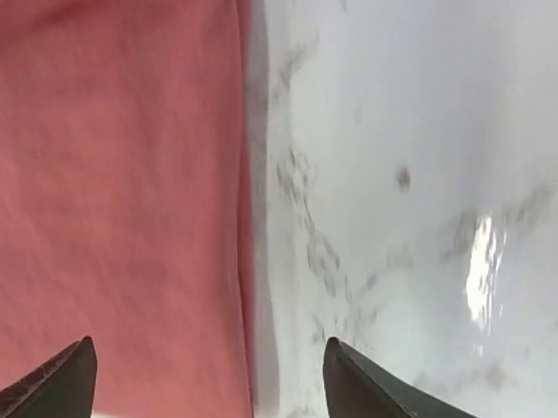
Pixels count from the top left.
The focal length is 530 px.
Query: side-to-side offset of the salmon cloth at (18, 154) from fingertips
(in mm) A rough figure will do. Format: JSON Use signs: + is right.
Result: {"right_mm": -77}
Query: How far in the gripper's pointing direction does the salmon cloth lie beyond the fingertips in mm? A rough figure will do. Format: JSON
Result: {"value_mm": 98}
